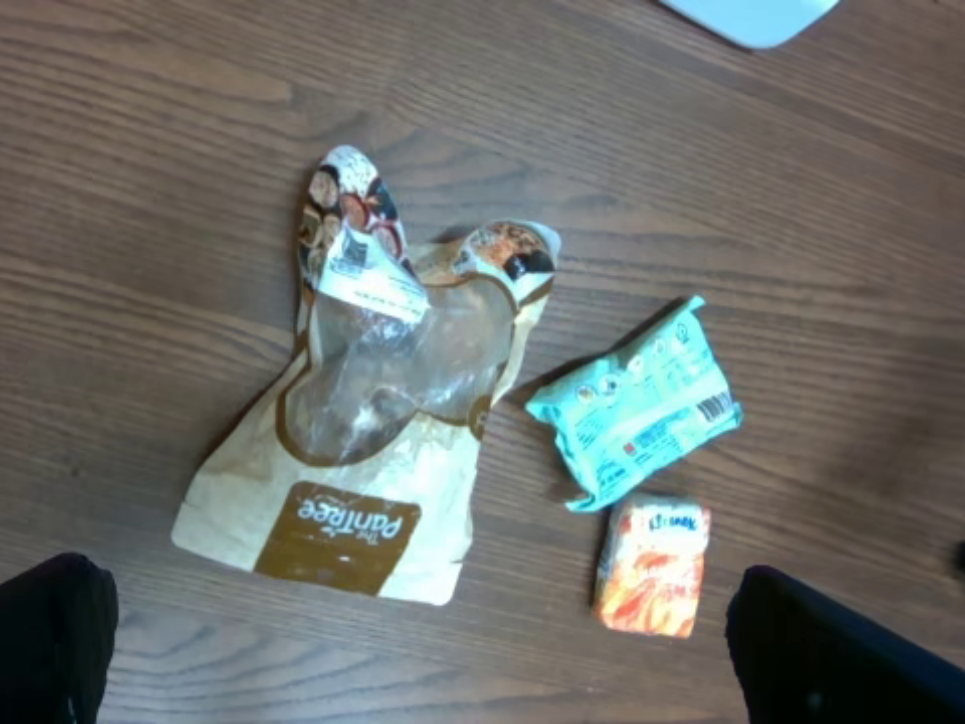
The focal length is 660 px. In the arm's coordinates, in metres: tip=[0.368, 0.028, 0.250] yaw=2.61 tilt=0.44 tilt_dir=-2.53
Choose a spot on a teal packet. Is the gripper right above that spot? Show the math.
Teal packet: at (640, 405)
Going straight down, the gripper lands at: (326, 409)
Gap right in the picture ~ 0.168 m
Gap up in the picture ~ -0.001 m
Picture right, in the arm's axes = (cos(yaw), sin(yaw)) = (cos(2.61), sin(2.61)) = (-0.862, 0.507)
Picture up, in the arm's axes = (-sin(yaw), cos(yaw)) = (-0.507, -0.862)
Move = gap right * picture right + gap up * picture up = 0.168 * (-0.862, 0.507) + (-0.001) * (-0.507, -0.862) = (-0.144, 0.086) m
Target = tip + move = (0.368, 0.028) + (-0.144, 0.086) = (0.224, 0.114) m
Length of the move = sqrt((-0.144)**2 + 0.086**2) = 0.168 m
Lined up (within 0.02 m)? 0.168 >= 0.02, so no
